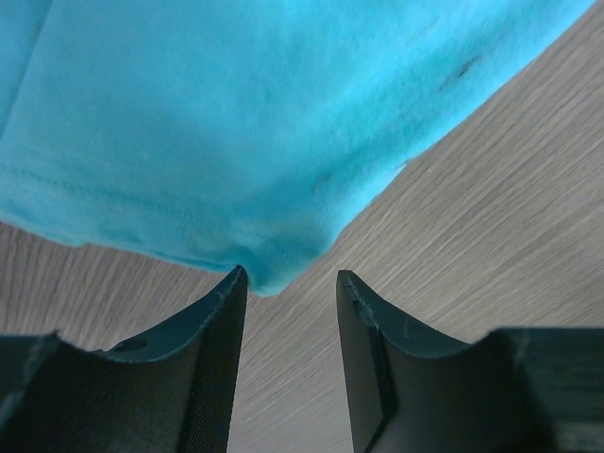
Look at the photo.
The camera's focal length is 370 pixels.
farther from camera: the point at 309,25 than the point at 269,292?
no
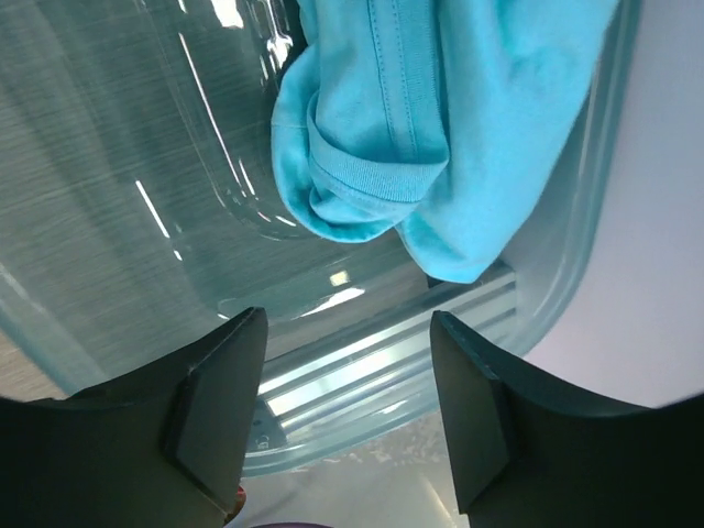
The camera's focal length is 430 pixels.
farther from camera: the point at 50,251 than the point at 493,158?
yes
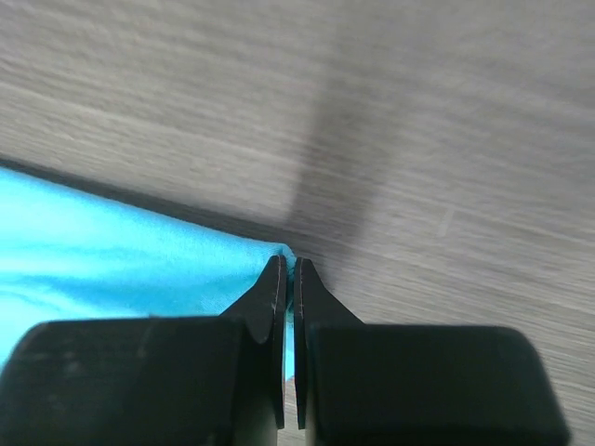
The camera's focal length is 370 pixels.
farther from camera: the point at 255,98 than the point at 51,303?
no
